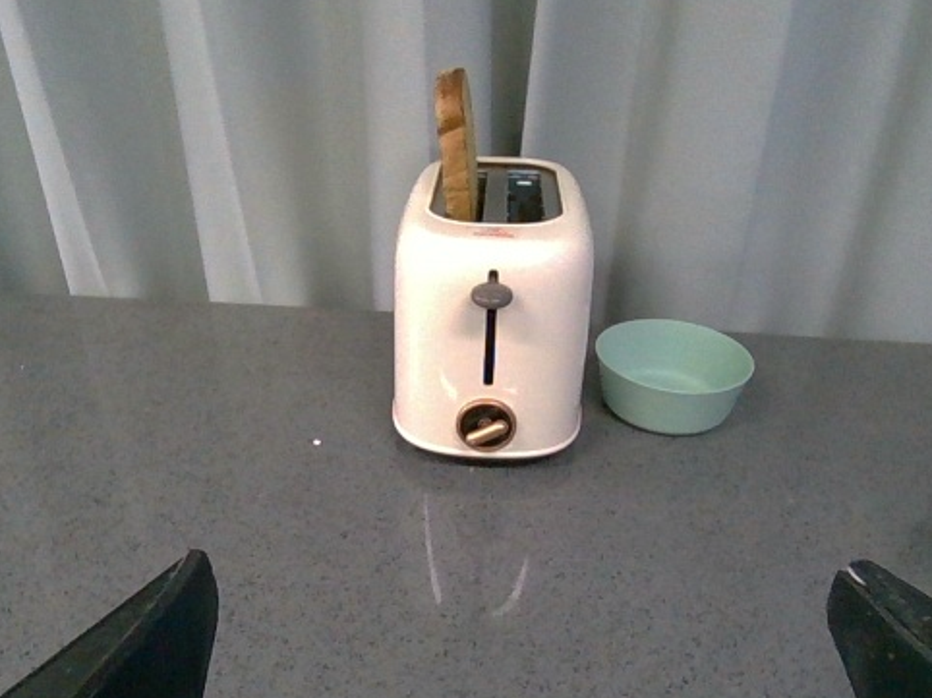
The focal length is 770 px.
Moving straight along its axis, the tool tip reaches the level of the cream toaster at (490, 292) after 345 mm.
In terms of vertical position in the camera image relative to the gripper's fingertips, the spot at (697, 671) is further down.
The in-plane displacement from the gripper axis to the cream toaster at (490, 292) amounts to 16 mm right and 90 mm down.
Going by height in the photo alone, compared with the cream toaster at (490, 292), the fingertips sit lower.
